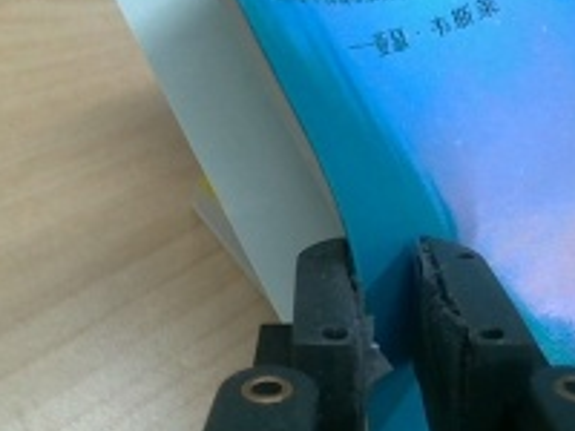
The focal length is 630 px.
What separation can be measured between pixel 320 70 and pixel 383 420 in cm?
5.5

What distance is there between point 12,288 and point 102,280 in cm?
2.3

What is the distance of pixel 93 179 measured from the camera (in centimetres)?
19.4

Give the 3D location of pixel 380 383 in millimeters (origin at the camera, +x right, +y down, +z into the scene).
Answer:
(15, 26, 95)

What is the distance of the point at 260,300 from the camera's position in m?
0.184

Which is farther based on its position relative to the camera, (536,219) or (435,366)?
(536,219)

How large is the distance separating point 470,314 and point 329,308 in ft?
0.061

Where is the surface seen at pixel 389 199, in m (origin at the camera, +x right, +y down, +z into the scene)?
(0.016, -0.002, 0.099)

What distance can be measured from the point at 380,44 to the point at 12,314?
0.122m

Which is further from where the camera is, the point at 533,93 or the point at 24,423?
the point at 24,423

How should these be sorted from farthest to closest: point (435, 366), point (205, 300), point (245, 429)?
point (205, 300)
point (435, 366)
point (245, 429)

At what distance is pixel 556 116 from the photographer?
0.123 meters

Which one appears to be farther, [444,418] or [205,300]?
[205,300]

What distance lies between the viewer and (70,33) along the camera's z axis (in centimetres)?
22.1

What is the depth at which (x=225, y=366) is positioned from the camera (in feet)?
0.566

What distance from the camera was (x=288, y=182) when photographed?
115mm

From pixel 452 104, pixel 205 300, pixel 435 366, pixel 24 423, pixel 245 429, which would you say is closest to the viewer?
pixel 245 429

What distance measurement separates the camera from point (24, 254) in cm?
17.8

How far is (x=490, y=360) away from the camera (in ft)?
0.233

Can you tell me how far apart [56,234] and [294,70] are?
0.379 ft

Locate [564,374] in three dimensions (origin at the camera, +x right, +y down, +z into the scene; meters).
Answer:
(0.032, 0.018, 0.069)

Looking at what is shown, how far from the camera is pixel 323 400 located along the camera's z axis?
0.075 metres

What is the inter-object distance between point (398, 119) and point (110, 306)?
10.4 cm
